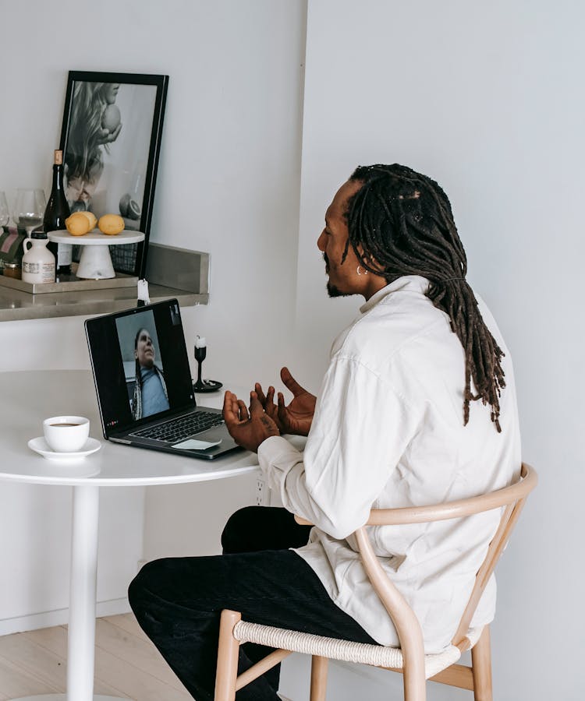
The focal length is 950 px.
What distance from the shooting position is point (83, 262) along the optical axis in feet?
9.51

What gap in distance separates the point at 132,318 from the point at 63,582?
112cm

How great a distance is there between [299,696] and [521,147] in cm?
144

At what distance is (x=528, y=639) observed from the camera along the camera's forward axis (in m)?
1.94

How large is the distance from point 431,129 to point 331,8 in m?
0.42

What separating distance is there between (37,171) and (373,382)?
88.2 inches

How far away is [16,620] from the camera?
8.82ft

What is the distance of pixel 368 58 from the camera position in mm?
2129

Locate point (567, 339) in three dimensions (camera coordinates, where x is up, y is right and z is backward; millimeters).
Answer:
(20, 524, -1815)

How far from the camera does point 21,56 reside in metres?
3.36

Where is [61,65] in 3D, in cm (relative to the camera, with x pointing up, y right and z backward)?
(95, -77, -318)

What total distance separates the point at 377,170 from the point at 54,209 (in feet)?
5.40

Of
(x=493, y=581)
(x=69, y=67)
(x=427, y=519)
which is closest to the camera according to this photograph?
(x=427, y=519)

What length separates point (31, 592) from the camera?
2.70 metres

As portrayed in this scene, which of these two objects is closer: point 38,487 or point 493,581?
point 493,581

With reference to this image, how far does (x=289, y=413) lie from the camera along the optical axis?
6.27ft

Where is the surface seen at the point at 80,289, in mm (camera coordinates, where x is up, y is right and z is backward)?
(183, -633, -2848)

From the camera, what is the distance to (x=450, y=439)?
5.02 ft

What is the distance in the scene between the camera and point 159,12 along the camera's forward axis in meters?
2.77

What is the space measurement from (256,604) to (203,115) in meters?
1.53

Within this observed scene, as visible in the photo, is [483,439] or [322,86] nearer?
[483,439]

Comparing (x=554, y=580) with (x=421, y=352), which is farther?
(x=554, y=580)

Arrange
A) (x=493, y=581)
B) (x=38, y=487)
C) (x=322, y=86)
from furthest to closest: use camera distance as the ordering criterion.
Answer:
(x=38, y=487) → (x=322, y=86) → (x=493, y=581)
